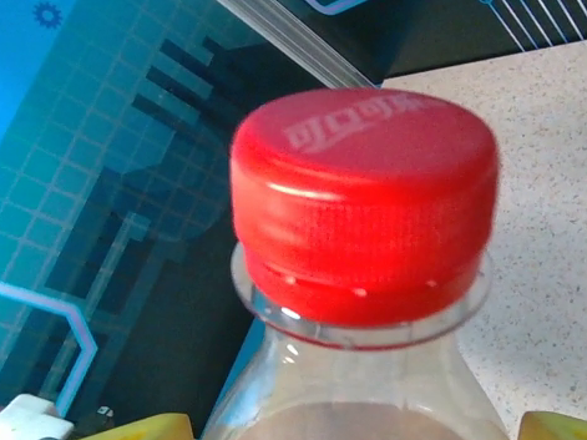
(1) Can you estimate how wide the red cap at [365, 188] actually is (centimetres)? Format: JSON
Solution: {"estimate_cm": 3.4}
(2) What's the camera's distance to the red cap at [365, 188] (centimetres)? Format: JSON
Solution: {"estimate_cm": 5.7}
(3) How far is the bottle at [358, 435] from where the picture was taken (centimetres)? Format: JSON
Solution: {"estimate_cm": 7.6}
